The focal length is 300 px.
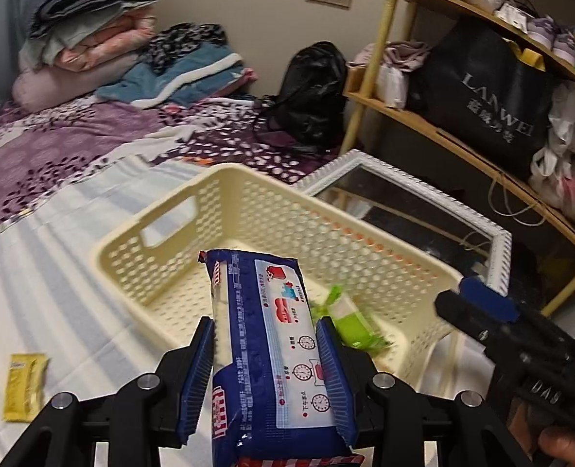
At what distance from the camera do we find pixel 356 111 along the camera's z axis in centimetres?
66.7

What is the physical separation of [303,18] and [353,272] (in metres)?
0.969

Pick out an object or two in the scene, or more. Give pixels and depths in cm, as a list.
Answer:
- flat yellow sachet (23,386): 17.3 cm
- green wrapper (347,320): 26.0 cm
- long blue plastic-wrapped snack pack (274,364): 10.1 cm
- cream perforated plastic basket (169,243): 28.0 cm
- striped bedsheet (23,282): 27.8 cm

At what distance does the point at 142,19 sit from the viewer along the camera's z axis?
0.915 meters

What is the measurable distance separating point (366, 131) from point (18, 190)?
104.8 centimetres

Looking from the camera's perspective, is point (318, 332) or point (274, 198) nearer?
point (318, 332)

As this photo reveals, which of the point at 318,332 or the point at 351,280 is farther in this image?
the point at 351,280

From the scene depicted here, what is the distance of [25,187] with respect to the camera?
0.525 m

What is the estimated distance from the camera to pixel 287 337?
0.113 m

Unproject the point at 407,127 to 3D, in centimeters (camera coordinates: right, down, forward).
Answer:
(38.4, -33.7, 85.6)

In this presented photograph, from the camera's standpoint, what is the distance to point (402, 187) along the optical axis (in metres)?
0.598

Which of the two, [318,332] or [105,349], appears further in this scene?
[105,349]

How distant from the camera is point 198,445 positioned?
19.6cm

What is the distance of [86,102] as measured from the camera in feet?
2.936

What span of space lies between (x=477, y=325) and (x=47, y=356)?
37.2 cm

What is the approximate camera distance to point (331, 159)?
0.799 m

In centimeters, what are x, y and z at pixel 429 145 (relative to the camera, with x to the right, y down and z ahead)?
(45.1, -28.1, 84.0)

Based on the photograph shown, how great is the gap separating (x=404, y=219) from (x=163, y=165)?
1.544ft
